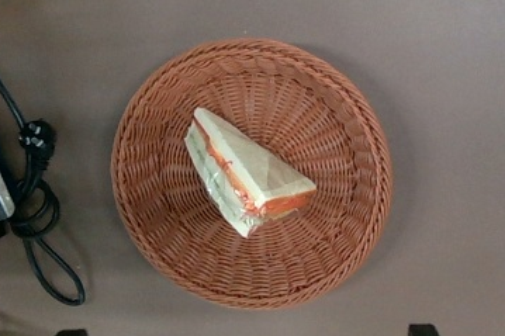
Width of the round reddish-brown basket please.
29.2 centimeters

how far apart the round reddish-brown basket located at (270, 89) and the sandwich located at (255, 189)
13.2 centimeters

Depth reading at the round reddish-brown basket?
58.2 centimeters

